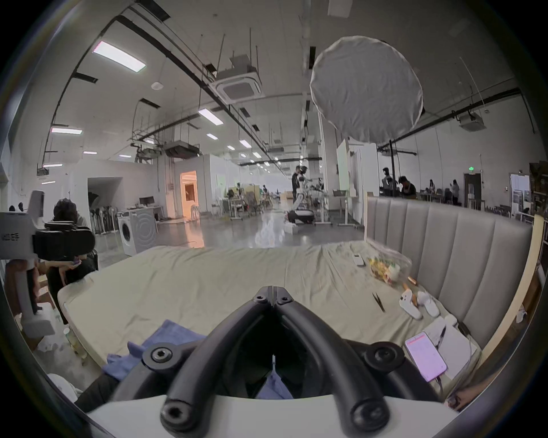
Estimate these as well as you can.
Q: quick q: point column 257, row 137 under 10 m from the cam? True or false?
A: True.
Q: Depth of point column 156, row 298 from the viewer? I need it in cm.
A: Around 54.1 cm.
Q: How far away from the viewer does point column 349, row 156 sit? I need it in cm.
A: Looks like 368.9 cm.
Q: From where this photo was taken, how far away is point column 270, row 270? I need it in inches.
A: Point column 270, row 270 sits about 32.8 in away.
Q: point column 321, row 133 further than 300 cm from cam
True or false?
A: True.
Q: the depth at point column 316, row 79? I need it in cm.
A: 86.4 cm.
